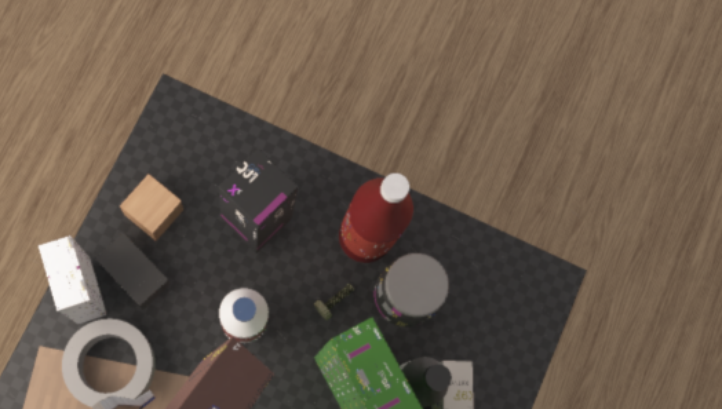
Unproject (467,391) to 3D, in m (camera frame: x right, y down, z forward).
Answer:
(0.136, 0.239, 1.339)

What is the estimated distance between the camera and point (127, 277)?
1370 millimetres

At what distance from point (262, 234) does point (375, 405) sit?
0.302 metres

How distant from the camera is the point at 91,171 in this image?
2091mm

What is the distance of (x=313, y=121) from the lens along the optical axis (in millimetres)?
2164

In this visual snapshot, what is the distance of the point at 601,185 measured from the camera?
7.225 feet

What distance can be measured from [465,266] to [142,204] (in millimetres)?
455

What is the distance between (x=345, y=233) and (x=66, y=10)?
1.077 metres

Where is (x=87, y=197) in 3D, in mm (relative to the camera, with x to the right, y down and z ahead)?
(-551, -14, 2078)

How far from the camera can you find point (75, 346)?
4.392 ft

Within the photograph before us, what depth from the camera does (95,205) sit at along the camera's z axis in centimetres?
143.0

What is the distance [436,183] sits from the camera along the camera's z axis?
2.164 m

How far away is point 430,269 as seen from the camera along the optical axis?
4.443ft

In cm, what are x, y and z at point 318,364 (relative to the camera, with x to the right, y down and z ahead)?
(-5.7, 21.4, 139.9)

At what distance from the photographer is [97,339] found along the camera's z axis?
137.0cm
